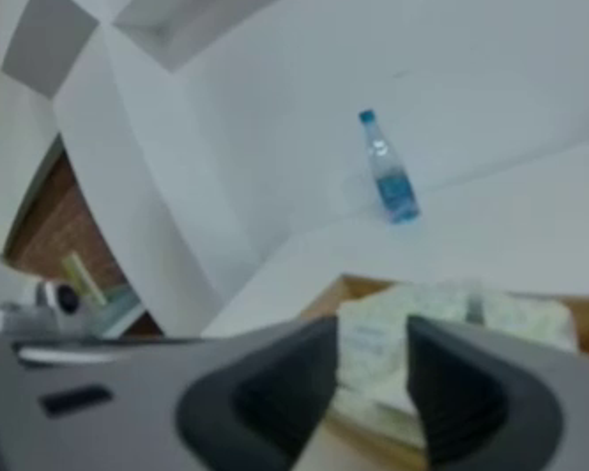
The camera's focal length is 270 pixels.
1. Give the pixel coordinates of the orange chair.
No orange chair visible
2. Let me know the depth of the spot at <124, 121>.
57.0 cm
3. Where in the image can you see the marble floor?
Marble floor not visible
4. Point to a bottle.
<390, 169>
